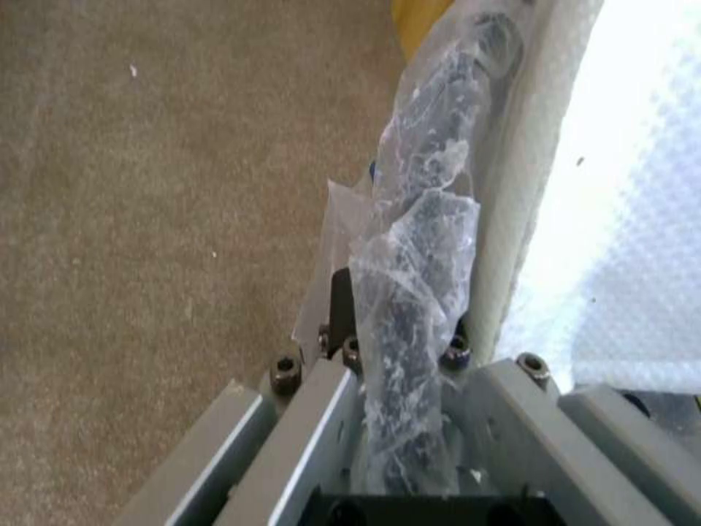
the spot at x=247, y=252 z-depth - 42.3cm
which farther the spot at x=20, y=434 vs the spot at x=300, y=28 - the spot at x=300, y=28
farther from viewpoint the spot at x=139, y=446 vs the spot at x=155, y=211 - the spot at x=155, y=211
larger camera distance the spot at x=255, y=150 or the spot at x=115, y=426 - the spot at x=255, y=150
